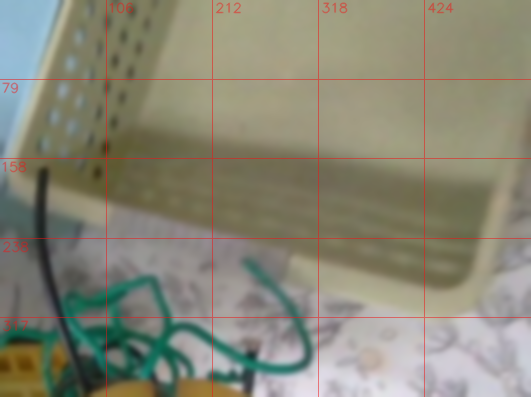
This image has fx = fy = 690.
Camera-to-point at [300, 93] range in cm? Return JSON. {"result_cm": 35.6}
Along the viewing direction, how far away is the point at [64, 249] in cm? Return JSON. {"result_cm": 38.3}
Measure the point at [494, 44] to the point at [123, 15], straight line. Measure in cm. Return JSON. {"result_cm": 18.3}
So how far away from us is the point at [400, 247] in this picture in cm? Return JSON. {"result_cm": 32.2}
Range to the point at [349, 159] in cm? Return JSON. {"result_cm": 33.9}
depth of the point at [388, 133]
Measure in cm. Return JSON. {"result_cm": 33.6}
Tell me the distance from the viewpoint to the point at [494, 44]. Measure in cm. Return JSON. {"result_cm": 32.9}
